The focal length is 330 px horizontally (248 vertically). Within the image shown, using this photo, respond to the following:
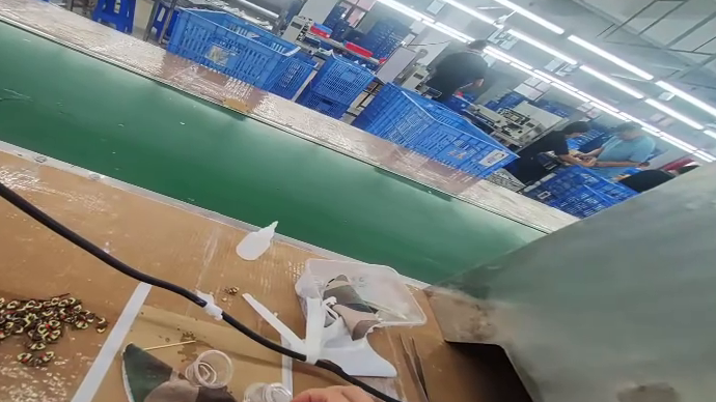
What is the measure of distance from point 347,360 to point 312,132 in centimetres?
90.0

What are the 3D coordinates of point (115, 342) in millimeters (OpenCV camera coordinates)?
(-220, 180, 254)

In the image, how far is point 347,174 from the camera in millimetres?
985

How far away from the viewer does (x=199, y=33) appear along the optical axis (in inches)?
42.37

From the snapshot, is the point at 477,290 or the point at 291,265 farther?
the point at 477,290

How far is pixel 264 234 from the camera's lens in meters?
0.43

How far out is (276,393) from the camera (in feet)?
1.00

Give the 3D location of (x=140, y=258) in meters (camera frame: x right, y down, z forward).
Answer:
(-0.253, 0.094, 0.337)

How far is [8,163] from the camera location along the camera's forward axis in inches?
12.35

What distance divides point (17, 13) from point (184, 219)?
108.4cm

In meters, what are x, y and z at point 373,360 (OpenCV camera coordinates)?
(0.015, 0.258, 0.434)

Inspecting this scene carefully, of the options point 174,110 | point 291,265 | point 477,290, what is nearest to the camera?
point 291,265

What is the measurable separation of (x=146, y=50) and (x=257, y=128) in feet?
2.06

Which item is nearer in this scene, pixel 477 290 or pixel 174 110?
pixel 477 290

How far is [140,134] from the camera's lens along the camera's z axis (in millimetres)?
547

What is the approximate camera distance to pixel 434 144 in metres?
1.68

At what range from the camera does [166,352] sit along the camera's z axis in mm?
281

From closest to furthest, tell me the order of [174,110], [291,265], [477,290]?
[291,265], [477,290], [174,110]

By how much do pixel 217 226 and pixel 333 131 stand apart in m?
0.87

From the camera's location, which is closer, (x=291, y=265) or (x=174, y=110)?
(x=291, y=265)

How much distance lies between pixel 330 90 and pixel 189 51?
207.4cm

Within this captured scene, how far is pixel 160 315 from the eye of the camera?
11.89 inches

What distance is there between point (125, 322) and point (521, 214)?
5.128ft
